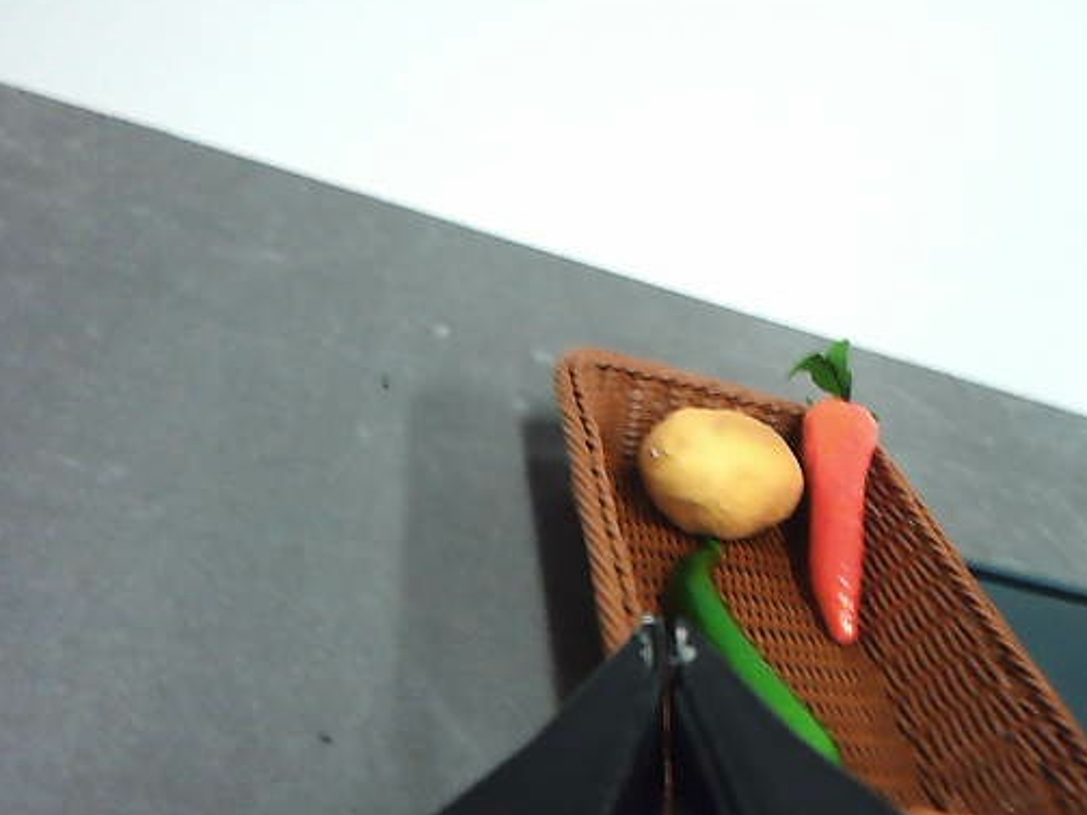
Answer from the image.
What's the length of the vector from the red-orange carrot at [837, 513] to the yellow-orange fruit at [722, 472]? I need it in centimetres. No need to be exact. Just the number.
7
Check whether the width of the yellow-orange fruit is under 20 centimeters.
yes
Tell me how far into the scene the brown wicker basket sits, measured from the camera. I need it in centimetres. No need to be exact. Just the number.
41
What's farther from the viewpoint: the dark-green pepper or the red-orange carrot?
red-orange carrot
